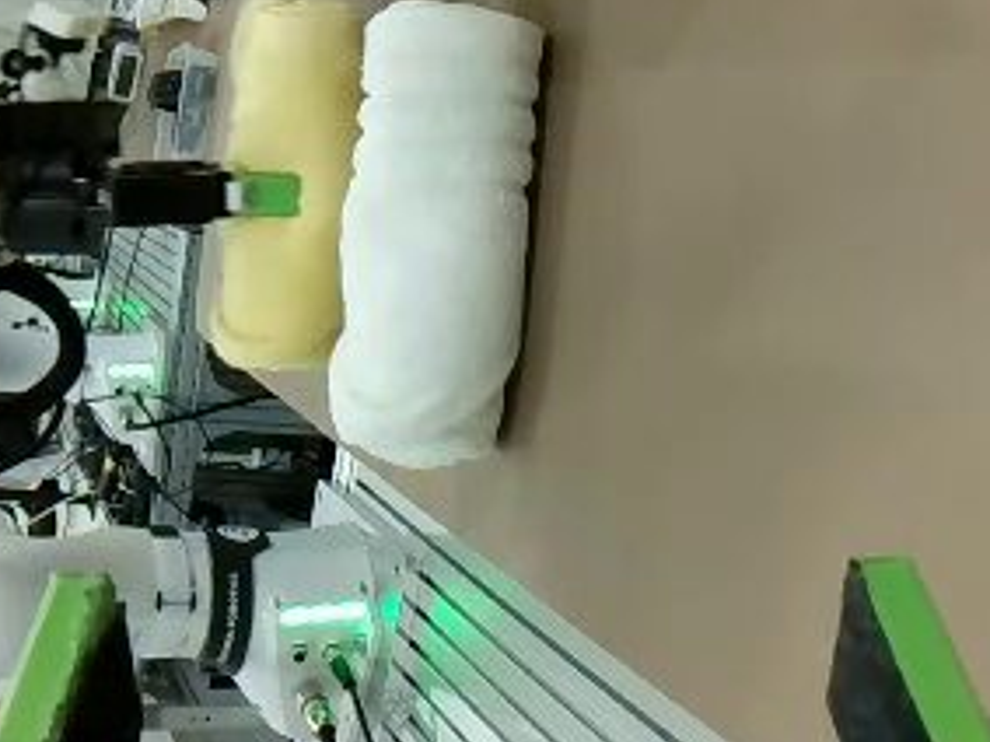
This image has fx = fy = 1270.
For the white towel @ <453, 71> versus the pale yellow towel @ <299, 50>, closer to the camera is the white towel.
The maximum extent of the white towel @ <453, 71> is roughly 210 mm.
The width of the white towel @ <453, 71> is 82 mm.
